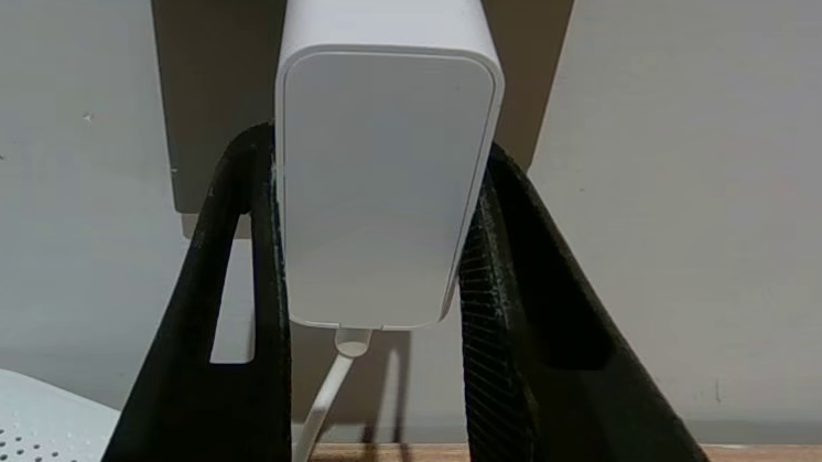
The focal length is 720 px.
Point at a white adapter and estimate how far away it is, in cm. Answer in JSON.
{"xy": [388, 86], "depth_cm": 9.1}
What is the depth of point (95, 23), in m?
0.160
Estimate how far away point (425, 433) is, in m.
0.250
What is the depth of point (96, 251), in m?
0.200
